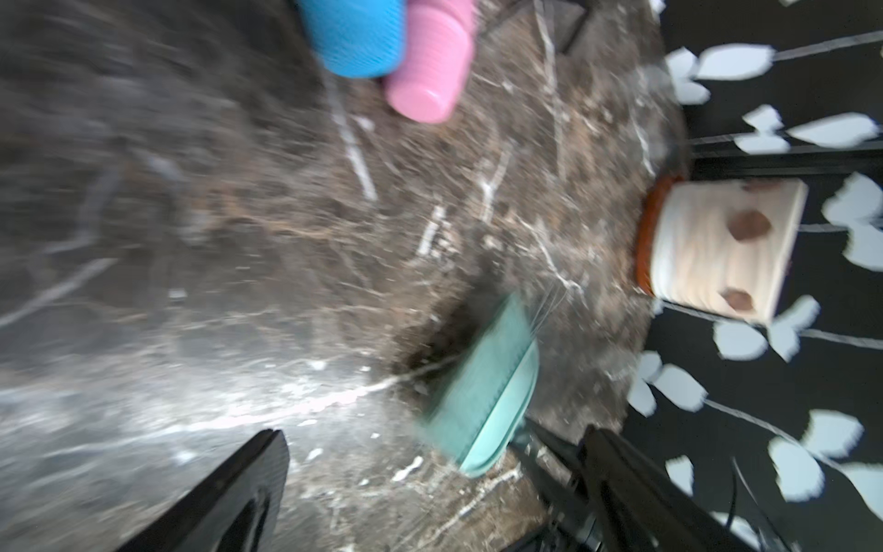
Question: is the blue toy microphone at 354,29 left of the jaws
Answer: yes

Question: What left/right and up/down correction puts the pink microphone at 424,87 dead ahead of the jaws in millimetres?
Answer: Approximately 5 mm to the left and 94 mm up.

Question: What is the depth gap between the gripper fingertips and the blue toy microphone at 354,29, along the approach direction only in millimetres?
Answer: About 105 mm.

Question: Estimate how much forward motion is left before the fingertips draw level with the pink microphone at 424,87. (Unit: millimetres)
Answer: That'd be 122 mm.

Question: Looking through the gripper camera, what's the vertical distance between the gripper's aim line and the blue toy microphone at 354,29 in millimetres?
Answer: 114 mm up in the tool frame.

